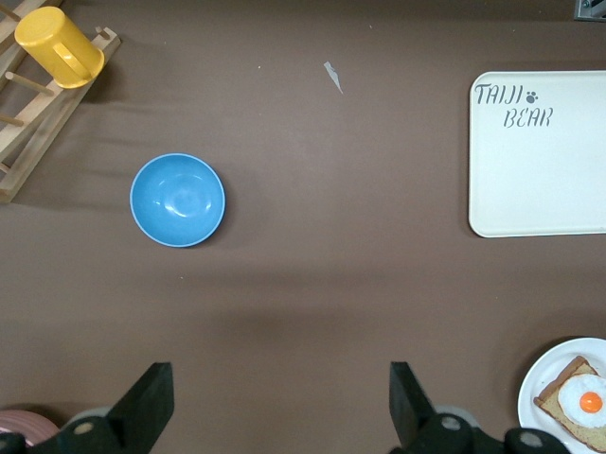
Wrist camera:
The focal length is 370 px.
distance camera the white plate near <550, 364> That's 61.7 cm.
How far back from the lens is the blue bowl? 56.8 cm, roughly.
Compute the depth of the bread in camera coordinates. Estimated at 61.3 cm.
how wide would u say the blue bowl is It's about 13.5 cm across.
